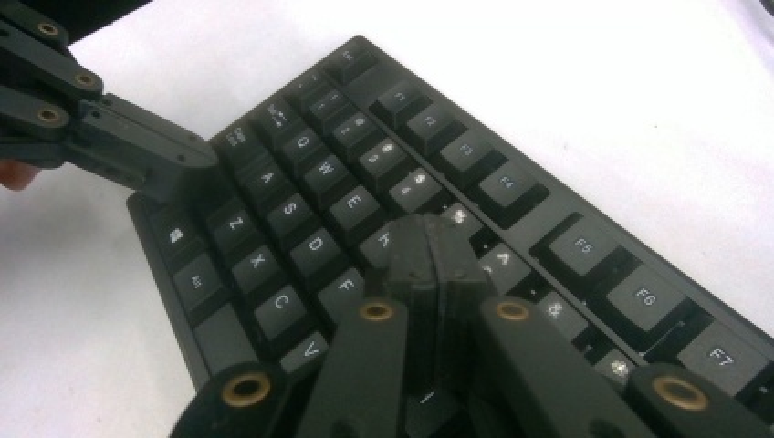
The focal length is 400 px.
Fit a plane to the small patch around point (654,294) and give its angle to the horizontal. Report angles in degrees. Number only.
1
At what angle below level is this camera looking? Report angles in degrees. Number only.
58
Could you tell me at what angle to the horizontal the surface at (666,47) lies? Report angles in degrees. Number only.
0
